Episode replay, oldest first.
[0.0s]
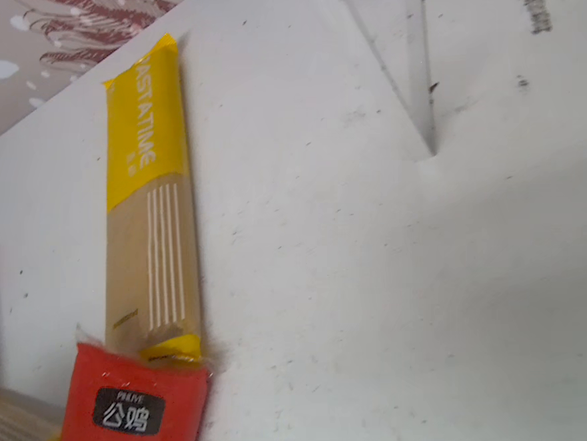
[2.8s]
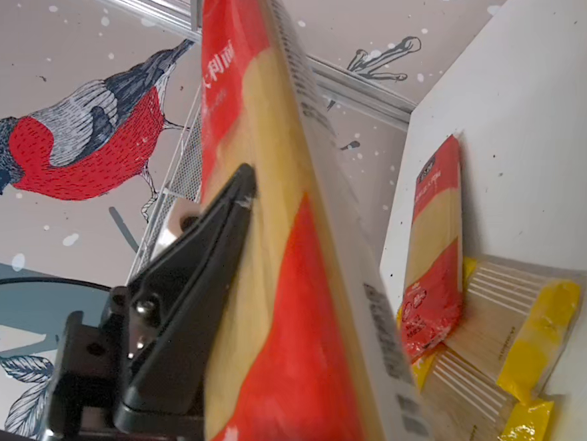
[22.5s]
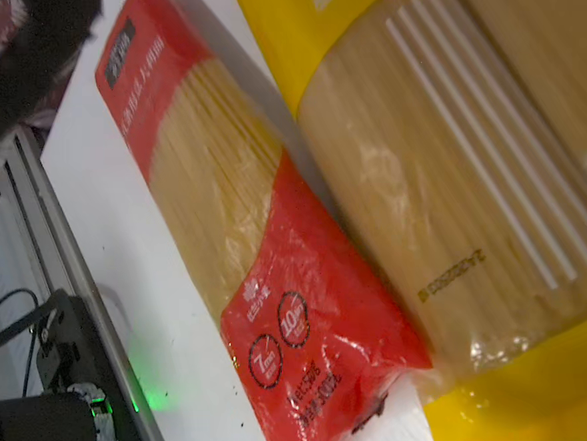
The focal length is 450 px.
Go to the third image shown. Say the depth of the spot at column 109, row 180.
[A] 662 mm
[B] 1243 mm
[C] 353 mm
C
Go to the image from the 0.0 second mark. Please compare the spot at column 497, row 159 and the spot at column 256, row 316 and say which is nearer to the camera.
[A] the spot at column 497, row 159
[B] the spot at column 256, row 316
A
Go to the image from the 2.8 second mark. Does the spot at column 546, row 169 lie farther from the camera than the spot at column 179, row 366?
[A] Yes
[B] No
A
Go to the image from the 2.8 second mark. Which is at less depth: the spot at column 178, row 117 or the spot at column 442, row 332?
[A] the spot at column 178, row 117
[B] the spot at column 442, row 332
B
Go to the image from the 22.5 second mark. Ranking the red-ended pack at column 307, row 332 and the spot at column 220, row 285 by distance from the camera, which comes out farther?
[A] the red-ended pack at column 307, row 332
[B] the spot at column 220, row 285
B
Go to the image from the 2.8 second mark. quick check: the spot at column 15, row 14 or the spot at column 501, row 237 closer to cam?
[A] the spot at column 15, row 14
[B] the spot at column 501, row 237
B
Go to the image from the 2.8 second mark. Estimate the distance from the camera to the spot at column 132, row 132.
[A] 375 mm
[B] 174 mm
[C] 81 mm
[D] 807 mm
D
